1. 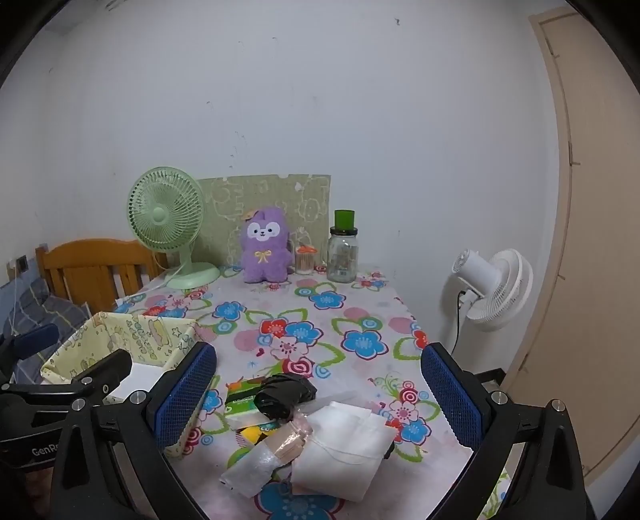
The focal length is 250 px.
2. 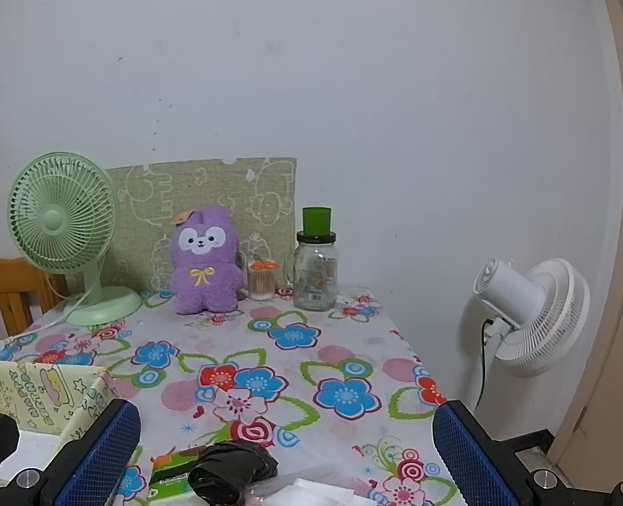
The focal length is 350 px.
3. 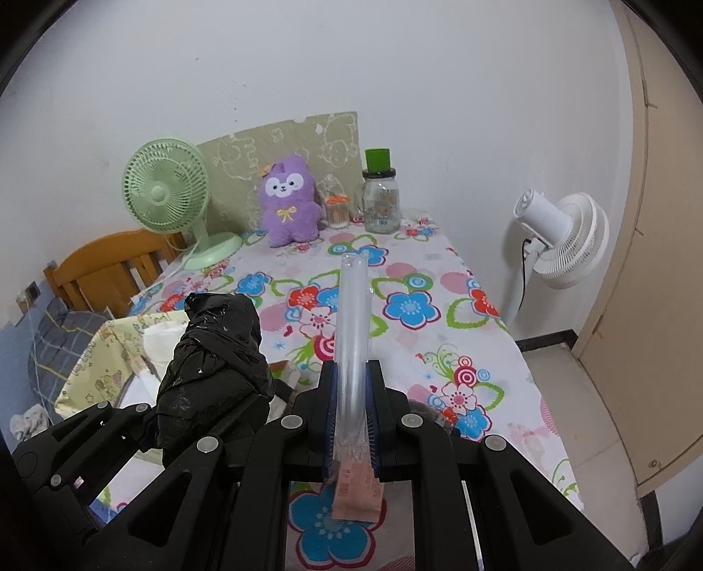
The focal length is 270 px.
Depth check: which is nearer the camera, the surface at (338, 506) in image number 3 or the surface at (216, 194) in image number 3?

The surface at (338, 506) in image number 3

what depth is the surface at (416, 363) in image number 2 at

About 47.6cm

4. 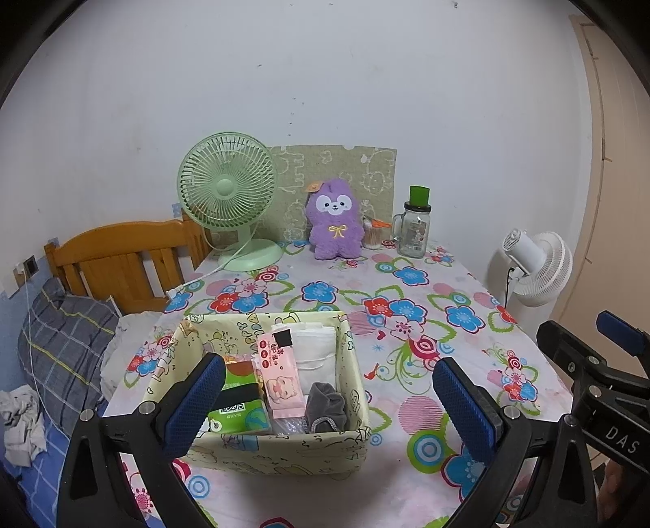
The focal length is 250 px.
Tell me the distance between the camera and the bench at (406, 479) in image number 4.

About 18.9cm

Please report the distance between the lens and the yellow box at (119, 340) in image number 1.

About 28.5cm

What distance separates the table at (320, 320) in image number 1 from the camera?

About 48.1cm

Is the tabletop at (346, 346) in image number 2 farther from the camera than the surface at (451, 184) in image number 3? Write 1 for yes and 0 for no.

0

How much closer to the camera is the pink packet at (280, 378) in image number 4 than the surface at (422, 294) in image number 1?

60.8cm

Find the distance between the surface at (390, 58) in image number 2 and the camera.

About 69.7cm

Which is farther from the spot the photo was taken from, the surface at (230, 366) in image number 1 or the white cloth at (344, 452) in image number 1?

The surface at (230, 366) in image number 1

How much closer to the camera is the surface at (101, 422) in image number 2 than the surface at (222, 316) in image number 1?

40.3cm

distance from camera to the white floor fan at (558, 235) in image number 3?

About 53.4cm

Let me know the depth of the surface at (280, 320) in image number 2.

About 61.3cm

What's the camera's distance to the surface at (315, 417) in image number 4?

About 20.0cm

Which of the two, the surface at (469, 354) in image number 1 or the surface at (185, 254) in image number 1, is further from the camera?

The surface at (469, 354) in image number 1

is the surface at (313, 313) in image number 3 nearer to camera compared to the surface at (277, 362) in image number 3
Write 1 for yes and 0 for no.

0

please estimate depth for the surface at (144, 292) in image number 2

About 72.7cm

